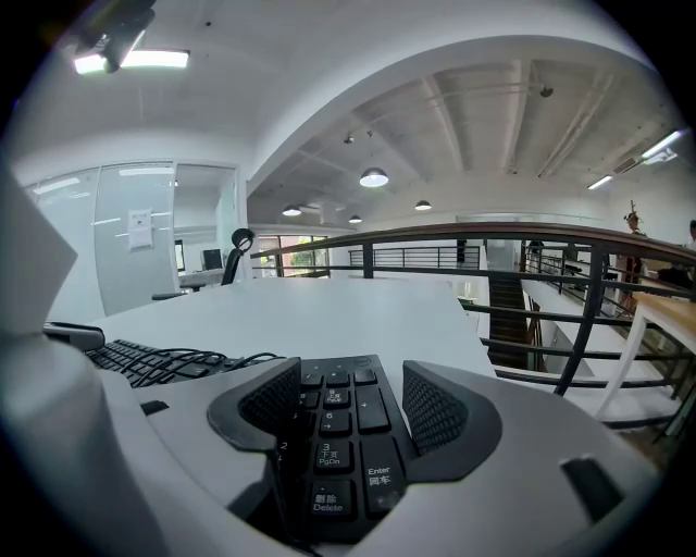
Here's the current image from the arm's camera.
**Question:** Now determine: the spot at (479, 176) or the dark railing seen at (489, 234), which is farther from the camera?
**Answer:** the spot at (479, 176)

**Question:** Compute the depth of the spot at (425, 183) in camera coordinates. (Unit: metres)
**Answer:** 4.99 m

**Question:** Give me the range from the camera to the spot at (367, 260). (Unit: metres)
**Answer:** 1.06 m

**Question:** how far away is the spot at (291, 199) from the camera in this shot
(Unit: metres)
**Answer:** 5.16 m

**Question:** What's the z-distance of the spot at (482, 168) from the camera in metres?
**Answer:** 3.70 m

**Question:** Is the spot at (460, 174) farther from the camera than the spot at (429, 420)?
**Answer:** yes

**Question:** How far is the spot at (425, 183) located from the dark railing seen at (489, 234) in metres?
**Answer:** 5.89 m

